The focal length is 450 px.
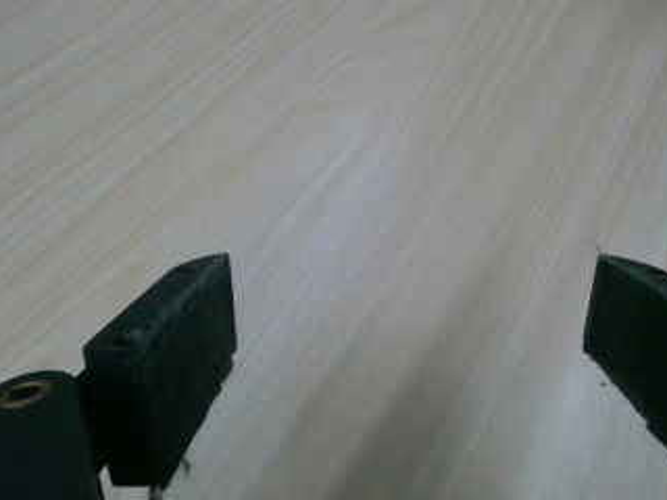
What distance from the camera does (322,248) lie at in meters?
0.16

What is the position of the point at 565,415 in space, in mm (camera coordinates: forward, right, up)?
(130, 70, -50)

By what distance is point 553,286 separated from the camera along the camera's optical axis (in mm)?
149

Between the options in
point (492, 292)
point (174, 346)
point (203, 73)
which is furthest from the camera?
point (203, 73)

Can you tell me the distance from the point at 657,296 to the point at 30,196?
0.646ft

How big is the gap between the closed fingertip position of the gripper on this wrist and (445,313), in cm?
4.1

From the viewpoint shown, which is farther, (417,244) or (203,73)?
(203,73)

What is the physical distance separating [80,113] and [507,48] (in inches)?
7.43

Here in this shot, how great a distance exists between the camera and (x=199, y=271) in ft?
0.28

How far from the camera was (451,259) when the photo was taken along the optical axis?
0.16m

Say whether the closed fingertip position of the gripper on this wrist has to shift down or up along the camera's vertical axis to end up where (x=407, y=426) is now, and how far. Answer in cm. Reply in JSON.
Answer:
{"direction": "down", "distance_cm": 4.4}

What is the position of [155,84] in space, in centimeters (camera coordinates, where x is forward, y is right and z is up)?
(20.0, -7.6, 7.1)

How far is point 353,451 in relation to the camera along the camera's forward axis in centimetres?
12.9

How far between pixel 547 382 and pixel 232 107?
15.8 cm

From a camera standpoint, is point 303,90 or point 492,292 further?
point 303,90

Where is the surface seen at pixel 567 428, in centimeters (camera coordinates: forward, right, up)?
(12.8, 7.0, -5.3)

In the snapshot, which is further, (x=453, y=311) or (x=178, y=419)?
(x=453, y=311)

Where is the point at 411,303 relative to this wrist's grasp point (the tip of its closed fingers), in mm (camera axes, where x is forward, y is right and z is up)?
(36, 7, -10)

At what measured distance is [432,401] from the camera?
134 millimetres

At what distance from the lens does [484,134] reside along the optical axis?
0.18 meters

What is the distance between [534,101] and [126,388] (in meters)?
0.19

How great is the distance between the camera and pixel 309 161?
178mm

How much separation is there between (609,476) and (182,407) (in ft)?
0.39

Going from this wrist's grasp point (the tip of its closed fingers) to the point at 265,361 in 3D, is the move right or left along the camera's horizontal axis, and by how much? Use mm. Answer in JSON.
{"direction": "left", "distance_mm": 40}

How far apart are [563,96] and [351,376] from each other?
151 mm

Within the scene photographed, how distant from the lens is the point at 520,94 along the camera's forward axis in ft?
0.63

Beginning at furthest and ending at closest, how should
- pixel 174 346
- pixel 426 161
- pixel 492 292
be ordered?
pixel 426 161 → pixel 492 292 → pixel 174 346
